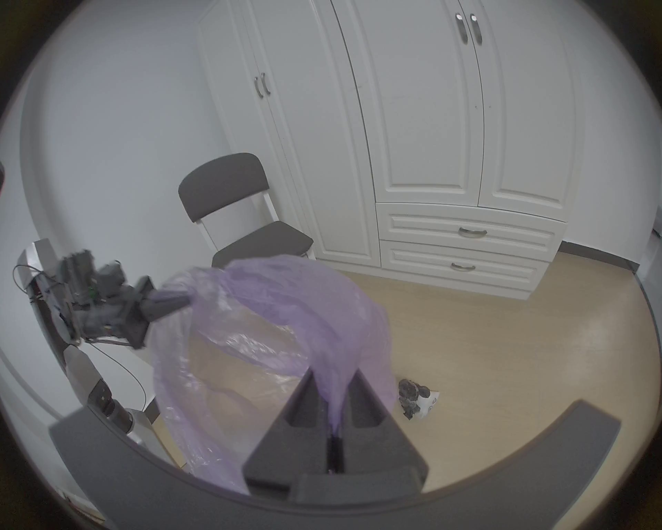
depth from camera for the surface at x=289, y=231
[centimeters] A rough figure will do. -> Approx. 70 cm.
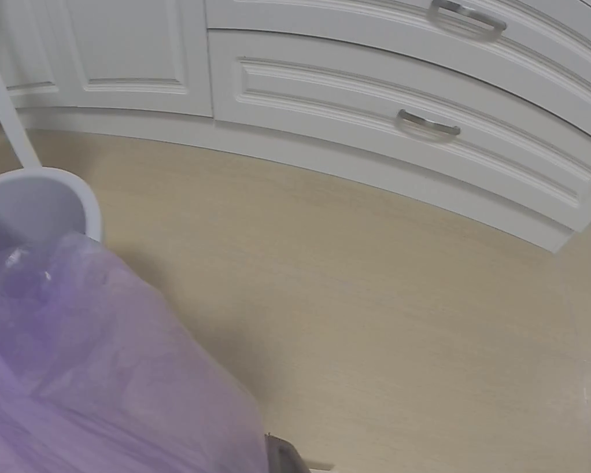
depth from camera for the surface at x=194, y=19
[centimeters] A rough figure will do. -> Approx. 46 cm.
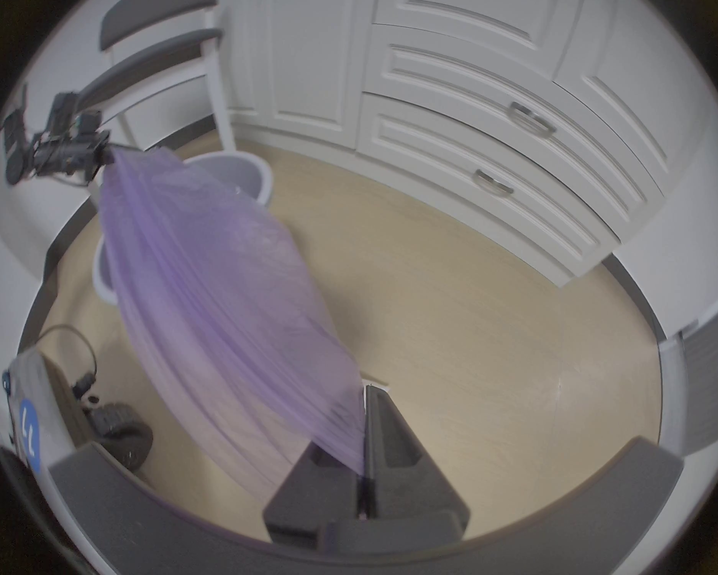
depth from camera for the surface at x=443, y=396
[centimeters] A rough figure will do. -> Approx. 31 cm.
